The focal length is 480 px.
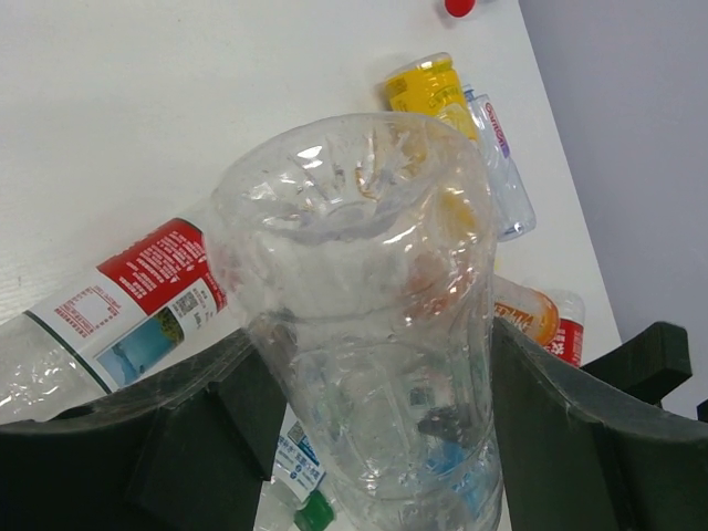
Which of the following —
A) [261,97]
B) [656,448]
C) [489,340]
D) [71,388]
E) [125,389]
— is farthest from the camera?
[261,97]

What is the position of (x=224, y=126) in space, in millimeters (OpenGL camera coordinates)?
(-96, 104, -373)

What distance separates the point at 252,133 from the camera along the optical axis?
386 mm

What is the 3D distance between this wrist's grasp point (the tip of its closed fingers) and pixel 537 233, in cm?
50.8

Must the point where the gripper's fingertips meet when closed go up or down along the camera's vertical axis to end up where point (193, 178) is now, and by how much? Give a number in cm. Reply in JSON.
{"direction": "up", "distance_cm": 8.0}

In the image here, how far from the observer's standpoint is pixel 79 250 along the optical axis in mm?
307

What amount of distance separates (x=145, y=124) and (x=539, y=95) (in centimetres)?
53.0

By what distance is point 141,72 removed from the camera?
1.132 ft

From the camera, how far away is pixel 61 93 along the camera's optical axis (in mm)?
315

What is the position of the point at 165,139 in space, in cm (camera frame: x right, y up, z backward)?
(-12.9, 8.7, -34.7)

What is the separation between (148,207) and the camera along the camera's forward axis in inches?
13.16

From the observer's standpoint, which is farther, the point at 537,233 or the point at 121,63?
the point at 537,233

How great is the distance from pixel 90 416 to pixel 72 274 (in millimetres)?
262

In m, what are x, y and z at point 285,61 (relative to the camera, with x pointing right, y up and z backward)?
(-0.056, 0.172, -0.414)

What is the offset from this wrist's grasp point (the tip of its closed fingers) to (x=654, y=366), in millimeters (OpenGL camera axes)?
(91, -16, -4)

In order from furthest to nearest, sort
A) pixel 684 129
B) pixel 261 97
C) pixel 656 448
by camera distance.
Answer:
pixel 684 129, pixel 261 97, pixel 656 448

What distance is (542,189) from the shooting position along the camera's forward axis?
2.051 ft

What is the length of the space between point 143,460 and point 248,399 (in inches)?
1.69

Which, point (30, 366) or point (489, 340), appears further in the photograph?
point (30, 366)

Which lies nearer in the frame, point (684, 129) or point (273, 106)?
point (273, 106)

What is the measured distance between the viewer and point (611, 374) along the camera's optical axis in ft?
0.571

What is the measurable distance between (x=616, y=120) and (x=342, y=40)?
1.395 ft

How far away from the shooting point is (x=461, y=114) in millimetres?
436

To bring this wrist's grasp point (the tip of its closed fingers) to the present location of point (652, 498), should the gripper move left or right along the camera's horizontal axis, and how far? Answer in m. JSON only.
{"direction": "right", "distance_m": 0.022}

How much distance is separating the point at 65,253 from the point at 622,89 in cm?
67.5

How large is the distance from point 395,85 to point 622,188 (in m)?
0.420

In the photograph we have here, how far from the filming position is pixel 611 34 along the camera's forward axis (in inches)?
24.36
